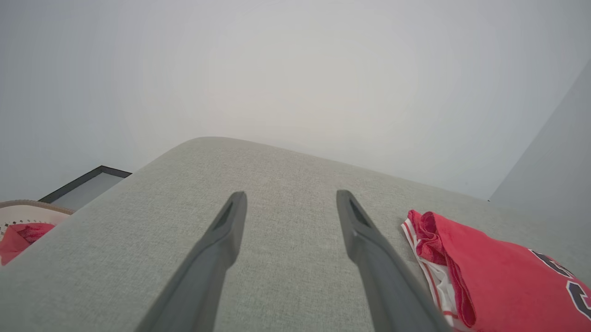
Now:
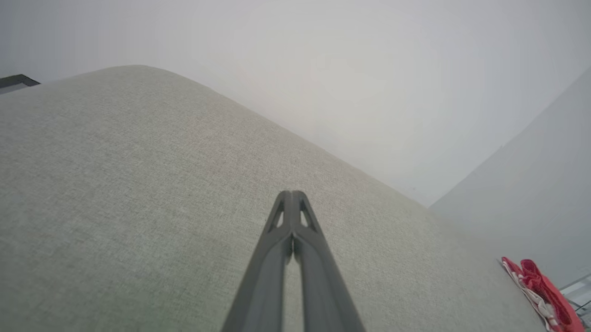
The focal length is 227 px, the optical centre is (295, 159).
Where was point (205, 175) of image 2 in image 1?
[272, 217]
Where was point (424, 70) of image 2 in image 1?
[440, 69]
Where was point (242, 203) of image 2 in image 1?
[307, 233]
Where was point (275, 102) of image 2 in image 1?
[308, 135]
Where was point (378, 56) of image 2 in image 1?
[391, 70]
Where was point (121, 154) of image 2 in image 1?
[208, 214]
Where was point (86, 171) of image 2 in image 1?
[189, 233]
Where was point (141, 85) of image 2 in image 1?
[203, 154]
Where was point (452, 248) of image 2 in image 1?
[522, 236]
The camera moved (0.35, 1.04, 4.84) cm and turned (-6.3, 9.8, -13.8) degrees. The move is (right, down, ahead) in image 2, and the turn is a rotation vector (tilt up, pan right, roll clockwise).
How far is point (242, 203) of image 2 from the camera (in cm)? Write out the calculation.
Same point in image 1: (307, 233)
Lens distortion: small
Without the rotation = (307, 233) rotated by (6.3, -9.8, 13.8) degrees = (254, 203)
Parallax in x = 254 − 242 = 12 px
Pixels from centre = 254 − 295 = -41 px
Depth = (focal length × move right − pixels from centre × move ahead) ÷ parallax = (227 × 0.35 − (-41) × 4.84) ÷ 12 = (79.45 − (-198.44)) ÷ 12 = 277.89 ÷ 12 = 23.2 cm
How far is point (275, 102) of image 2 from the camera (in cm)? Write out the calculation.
Same point in image 1: (308, 135)
Lens distortion: small
Without the rotation = (308, 135) rotated by (6.3, -9.8, 13.8) degrees = (278, 109)
Parallax in y = 109 − 102 = 7 px, too small to triangulate
Estimated depth ≈ 62.5 cm
